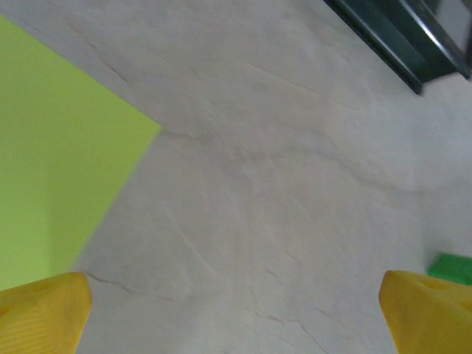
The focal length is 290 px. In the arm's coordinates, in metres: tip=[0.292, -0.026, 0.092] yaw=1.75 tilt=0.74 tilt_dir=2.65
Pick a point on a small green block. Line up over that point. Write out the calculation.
Small green block: at (450, 267)
Going straight down, the gripper lands at: (166, 256)
Error right in the picture ≈ 0.250 m
Error up in the picture ≈ -0.028 m
Picture right, in the arm's axes = (cos(yaw), sin(yaw)) = (cos(1.75), sin(1.75)) = (-0.178, 0.984)
Picture up, in the arm's axes = (-sin(yaw), cos(yaw)) = (-0.984, -0.178)
Move = error right × picture right + error up × picture up = 0.250 × (-0.178, 0.984) + (-0.028) × (-0.984, -0.178) = (-0.017, 0.251) m
New position = tip + move = (0.292, -0.026) + (-0.017, 0.251) = (0.275, 0.225) m
Distance to move = √((-0.017)² + 0.251²) = 0.252 m
Lined up before moving (within 0.02 m)? 0.252 ≥ 0.02, so no
